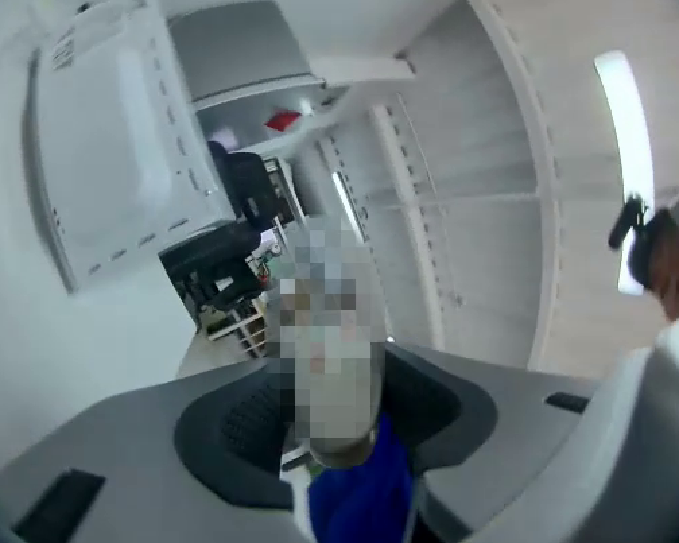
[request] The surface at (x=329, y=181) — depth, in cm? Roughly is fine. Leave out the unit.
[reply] 367
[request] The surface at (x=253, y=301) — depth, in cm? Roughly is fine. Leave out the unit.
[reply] 223
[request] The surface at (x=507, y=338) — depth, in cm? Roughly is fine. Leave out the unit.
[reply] 200
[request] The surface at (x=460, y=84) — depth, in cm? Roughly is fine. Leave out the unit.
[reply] 114
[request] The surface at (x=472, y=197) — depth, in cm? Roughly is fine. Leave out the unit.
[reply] 168
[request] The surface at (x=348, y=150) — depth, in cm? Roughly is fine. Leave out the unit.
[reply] 295
